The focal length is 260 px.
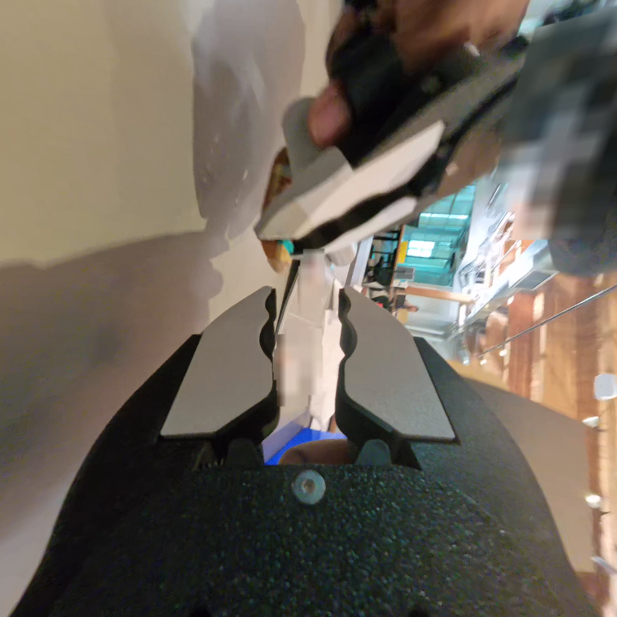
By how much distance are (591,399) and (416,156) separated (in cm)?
496.4

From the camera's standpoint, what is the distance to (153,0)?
0.10 m

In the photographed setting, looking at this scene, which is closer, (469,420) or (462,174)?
(469,420)

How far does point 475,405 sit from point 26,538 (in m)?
0.16

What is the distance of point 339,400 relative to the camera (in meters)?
0.07

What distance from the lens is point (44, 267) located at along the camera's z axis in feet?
0.28

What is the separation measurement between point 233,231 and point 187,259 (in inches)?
1.65

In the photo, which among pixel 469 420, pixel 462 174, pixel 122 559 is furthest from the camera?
pixel 462 174

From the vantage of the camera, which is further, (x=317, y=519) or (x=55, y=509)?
(x=55, y=509)

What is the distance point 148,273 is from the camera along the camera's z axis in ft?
0.40

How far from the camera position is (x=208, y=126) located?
137 mm

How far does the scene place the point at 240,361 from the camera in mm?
83

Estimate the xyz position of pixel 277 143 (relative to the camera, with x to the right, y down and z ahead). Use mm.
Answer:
(-24, -128, 200)

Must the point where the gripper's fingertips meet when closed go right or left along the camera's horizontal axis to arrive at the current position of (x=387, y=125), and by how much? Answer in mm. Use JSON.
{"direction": "right", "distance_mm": 30}

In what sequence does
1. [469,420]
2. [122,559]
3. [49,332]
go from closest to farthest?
[122,559]
[469,420]
[49,332]

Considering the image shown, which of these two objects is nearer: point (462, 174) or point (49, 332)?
point (49, 332)

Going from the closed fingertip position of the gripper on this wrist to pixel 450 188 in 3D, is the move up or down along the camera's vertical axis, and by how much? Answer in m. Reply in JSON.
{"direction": "up", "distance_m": 0.063}

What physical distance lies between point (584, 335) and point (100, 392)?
531.3 centimetres

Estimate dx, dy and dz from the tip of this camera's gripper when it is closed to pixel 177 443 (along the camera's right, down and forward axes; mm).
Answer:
(-30, 41, -84)

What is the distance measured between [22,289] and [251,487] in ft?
0.31

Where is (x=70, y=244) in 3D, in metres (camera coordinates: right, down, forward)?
(-0.084, -0.022, 0.091)

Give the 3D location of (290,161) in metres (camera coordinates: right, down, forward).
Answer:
(-0.008, -0.070, 0.123)

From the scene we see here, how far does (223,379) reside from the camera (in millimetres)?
76

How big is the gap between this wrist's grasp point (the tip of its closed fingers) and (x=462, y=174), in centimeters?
10.9

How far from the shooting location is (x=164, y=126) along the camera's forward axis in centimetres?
11.5

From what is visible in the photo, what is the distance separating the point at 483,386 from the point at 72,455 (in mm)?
665

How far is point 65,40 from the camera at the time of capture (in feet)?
0.26
